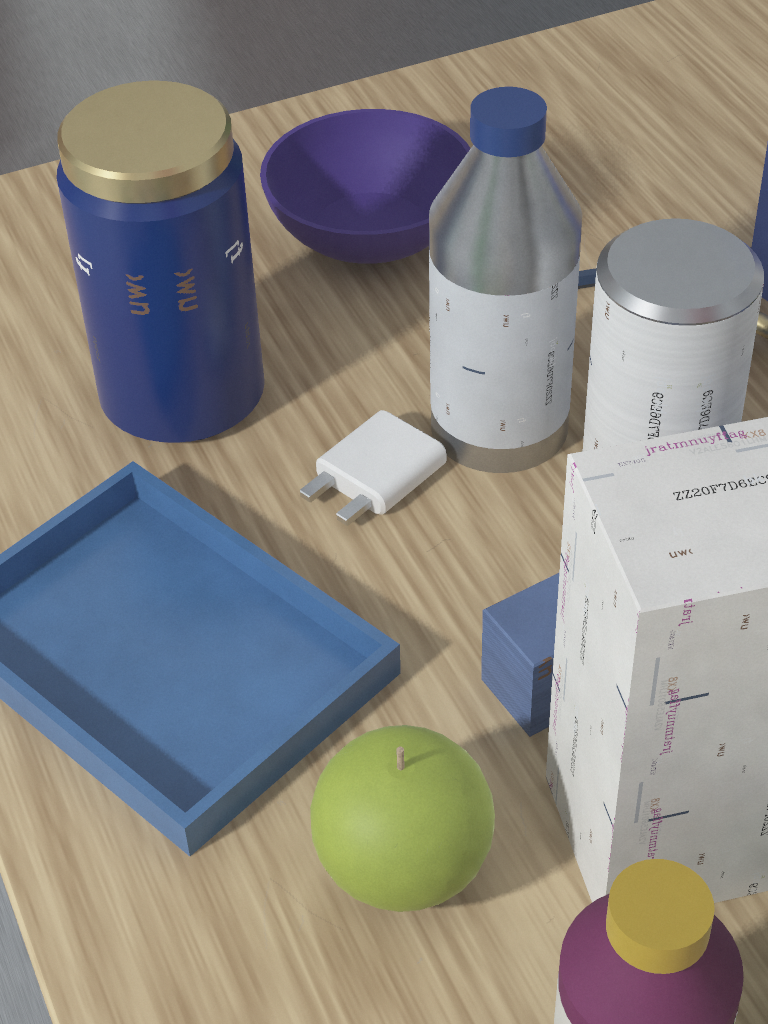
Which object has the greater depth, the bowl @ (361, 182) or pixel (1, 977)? Pixel (1, 977).
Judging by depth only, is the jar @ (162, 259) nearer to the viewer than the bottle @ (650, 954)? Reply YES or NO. NO.
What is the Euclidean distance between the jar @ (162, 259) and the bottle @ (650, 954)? 36.5 centimetres.
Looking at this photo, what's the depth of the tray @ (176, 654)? 71.5 centimetres.
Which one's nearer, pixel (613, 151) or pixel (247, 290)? Pixel (247, 290).
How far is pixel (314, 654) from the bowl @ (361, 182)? 32.1 centimetres.
